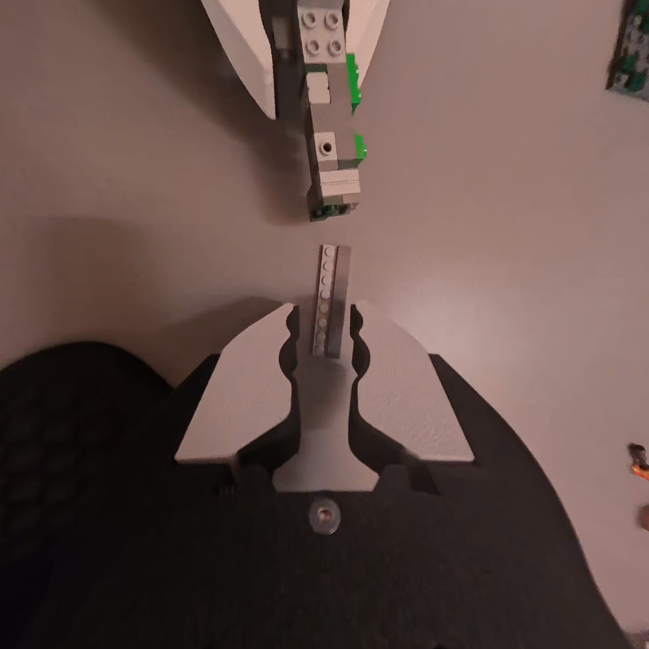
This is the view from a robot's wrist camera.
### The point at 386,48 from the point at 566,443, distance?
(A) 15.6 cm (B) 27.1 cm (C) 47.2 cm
(B) 27.1 cm

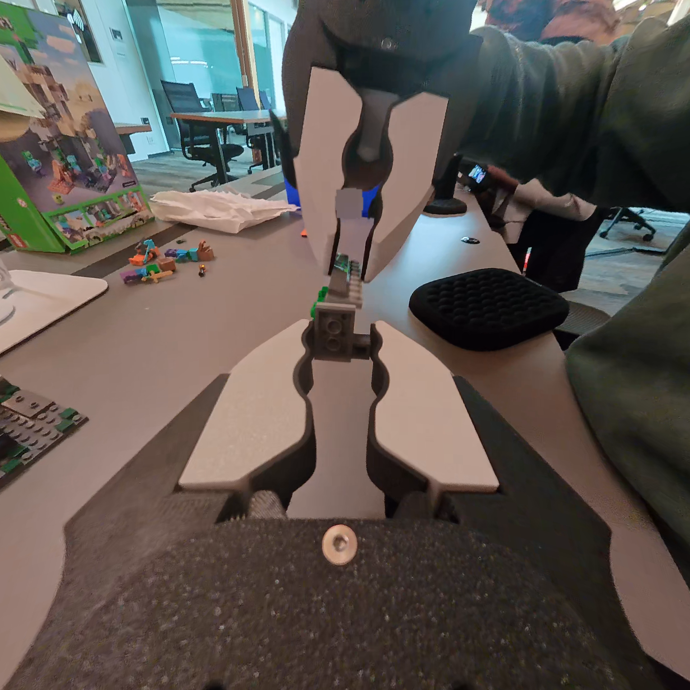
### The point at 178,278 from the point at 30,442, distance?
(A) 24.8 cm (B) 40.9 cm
(A) 24.8 cm

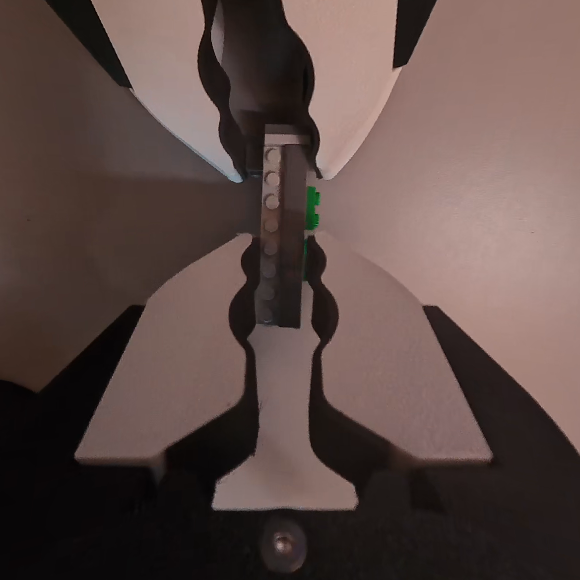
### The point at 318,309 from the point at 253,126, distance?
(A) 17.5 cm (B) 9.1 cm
(B) 9.1 cm

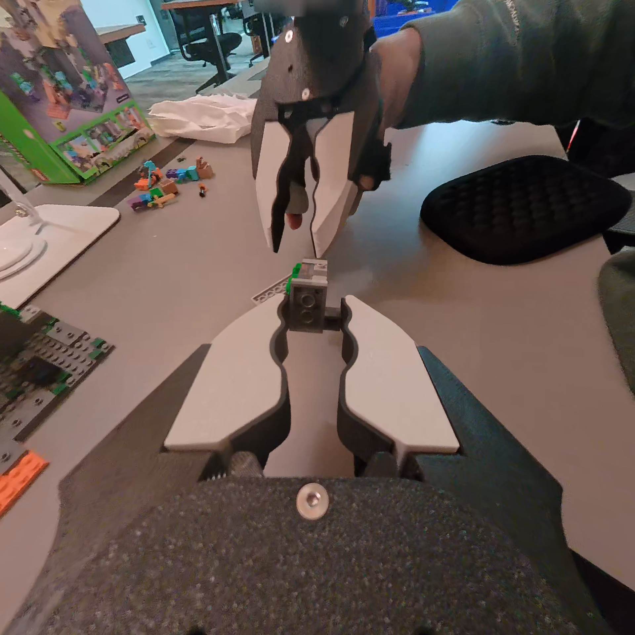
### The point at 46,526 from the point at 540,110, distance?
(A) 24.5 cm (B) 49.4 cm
(B) 49.4 cm

